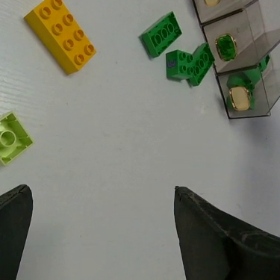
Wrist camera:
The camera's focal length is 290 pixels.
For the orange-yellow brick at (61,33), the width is 3.6 cm.
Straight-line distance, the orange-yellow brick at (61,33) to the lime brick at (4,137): 10.7 cm.
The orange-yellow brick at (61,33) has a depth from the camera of 26.1 cm.
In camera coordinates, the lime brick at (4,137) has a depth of 23.5 cm.
